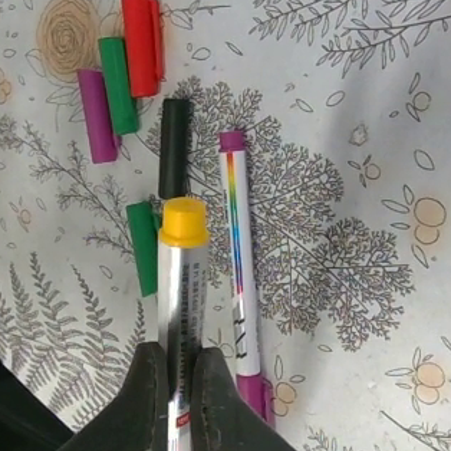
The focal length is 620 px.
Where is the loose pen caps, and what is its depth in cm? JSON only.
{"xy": [119, 79], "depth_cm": 26.1}
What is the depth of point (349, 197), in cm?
22.9
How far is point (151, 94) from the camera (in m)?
0.260
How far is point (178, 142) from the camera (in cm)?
25.5
